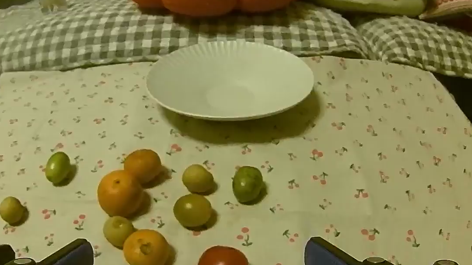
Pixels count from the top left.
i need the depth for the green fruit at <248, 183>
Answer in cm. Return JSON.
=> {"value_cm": 28.4}
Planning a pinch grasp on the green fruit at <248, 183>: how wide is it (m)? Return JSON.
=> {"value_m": 0.028}
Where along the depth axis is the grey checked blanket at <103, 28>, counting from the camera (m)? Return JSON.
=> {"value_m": 0.531}
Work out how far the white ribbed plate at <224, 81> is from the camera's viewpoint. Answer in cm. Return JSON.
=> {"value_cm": 45.0}
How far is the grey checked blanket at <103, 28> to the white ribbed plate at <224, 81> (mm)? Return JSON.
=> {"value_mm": 257}
